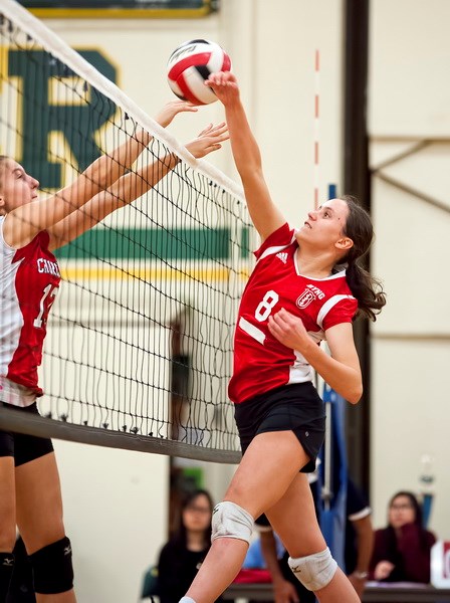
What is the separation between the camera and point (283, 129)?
20699mm

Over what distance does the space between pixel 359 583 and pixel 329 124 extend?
7.23 metres

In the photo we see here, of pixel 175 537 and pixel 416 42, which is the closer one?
pixel 175 537

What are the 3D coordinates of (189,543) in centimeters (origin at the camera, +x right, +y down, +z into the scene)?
(-28, 189, 1640)

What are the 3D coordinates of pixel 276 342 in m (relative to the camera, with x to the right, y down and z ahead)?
(0.22, 0.17, 8.82)

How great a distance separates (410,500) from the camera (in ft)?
56.4

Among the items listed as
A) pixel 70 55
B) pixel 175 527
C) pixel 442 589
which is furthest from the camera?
pixel 175 527

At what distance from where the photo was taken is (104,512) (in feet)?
65.1

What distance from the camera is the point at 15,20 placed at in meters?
7.98

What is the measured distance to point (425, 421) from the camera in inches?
816

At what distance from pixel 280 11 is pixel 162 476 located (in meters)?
4.81

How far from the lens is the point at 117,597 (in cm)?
1963

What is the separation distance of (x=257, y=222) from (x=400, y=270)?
465 inches

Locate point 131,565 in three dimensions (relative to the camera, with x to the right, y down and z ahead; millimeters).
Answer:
(-891, 2501, 19878)

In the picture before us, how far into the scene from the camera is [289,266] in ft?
29.8

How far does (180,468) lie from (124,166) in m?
12.1

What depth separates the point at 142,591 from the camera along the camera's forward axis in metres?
18.3

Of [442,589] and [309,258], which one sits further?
[442,589]

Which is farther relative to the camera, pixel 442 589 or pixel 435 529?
pixel 435 529

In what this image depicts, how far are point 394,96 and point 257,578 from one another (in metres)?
6.76

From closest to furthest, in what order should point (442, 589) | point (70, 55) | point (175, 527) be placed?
point (70, 55)
point (442, 589)
point (175, 527)

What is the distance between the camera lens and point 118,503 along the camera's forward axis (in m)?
19.9

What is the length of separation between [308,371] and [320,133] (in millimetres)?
11950
